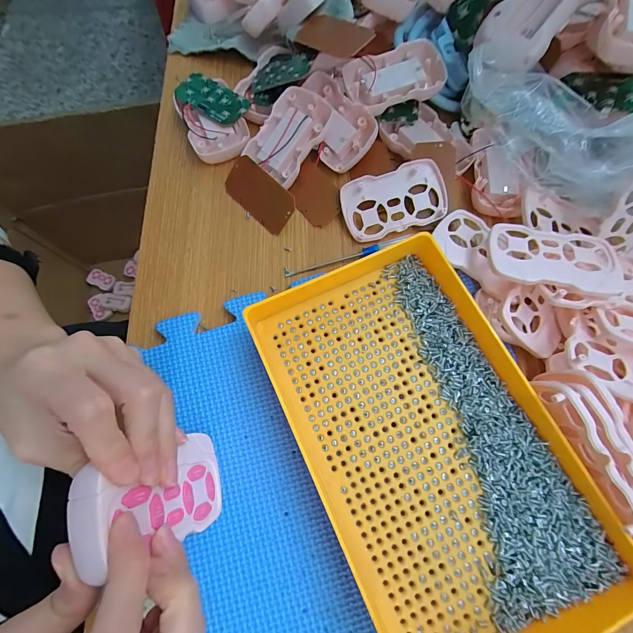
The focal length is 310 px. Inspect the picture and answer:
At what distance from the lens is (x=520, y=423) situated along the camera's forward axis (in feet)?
0.674

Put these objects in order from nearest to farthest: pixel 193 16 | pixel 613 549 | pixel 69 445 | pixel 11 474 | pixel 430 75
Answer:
1. pixel 69 445
2. pixel 613 549
3. pixel 11 474
4. pixel 430 75
5. pixel 193 16

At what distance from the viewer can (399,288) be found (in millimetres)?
245

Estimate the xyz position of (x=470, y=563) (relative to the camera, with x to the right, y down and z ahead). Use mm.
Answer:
(95, 152, 193)

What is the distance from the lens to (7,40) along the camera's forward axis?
1301 millimetres

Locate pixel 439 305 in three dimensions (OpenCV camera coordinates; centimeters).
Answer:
(9.2, -0.9, 23.4)

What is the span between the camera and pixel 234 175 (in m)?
0.284

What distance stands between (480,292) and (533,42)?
0.637 feet

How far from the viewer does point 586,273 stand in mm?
223

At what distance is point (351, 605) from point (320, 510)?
0.181 feet

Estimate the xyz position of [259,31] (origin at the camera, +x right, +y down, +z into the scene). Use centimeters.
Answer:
(-6.0, -30.1, 33.0)

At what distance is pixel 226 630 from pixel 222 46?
49.6 cm

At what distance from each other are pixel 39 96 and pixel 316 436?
1.830 meters

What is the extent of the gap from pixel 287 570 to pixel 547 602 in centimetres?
15.3

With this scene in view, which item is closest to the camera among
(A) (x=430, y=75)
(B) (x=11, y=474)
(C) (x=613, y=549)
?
(C) (x=613, y=549)

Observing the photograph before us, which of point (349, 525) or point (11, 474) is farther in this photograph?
point (11, 474)

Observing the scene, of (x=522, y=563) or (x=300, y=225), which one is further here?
(x=300, y=225)

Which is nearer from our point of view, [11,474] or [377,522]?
[377,522]

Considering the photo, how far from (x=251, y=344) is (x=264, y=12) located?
0.325 metres

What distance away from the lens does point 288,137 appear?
0.278 metres

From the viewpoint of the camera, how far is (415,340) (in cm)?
23.3

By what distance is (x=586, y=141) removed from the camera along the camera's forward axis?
22.1 centimetres

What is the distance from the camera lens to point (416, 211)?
0.274 m
